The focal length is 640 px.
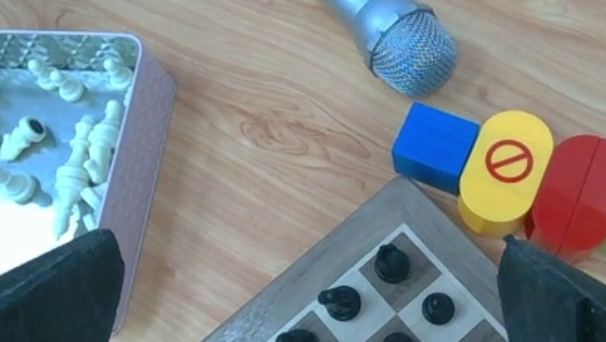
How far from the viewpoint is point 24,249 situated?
1.294 feet

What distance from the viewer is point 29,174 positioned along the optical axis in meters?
0.40

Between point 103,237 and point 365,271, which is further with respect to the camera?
point 365,271

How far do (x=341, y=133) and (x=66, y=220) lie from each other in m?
0.17

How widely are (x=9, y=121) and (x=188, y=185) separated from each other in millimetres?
135

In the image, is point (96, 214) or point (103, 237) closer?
point (103, 237)

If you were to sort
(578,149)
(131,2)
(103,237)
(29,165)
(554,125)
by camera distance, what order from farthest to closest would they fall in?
(131,2)
(29,165)
(554,125)
(578,149)
(103,237)

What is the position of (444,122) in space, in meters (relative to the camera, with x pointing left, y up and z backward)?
(-0.076, 0.026, -0.340)

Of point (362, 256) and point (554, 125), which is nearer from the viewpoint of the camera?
point (362, 256)

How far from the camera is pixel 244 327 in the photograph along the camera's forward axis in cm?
33.0

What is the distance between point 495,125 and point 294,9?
0.16 meters

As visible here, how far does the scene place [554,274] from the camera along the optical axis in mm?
111

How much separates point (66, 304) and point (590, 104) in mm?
324

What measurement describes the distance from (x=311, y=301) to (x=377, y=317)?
3.5 cm

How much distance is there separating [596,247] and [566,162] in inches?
1.76

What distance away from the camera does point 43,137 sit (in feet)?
1.37

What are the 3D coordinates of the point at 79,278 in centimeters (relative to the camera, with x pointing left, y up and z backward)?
(4.4, -2.1, -12.7)

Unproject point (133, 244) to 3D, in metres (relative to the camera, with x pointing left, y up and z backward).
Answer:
(0.096, -0.042, -0.370)

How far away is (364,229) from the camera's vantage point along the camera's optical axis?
1.099ft

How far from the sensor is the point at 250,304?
0.34 metres

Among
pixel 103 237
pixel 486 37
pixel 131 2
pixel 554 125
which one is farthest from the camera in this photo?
pixel 131 2

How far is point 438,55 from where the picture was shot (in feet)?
1.14

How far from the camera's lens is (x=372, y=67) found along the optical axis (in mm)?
365
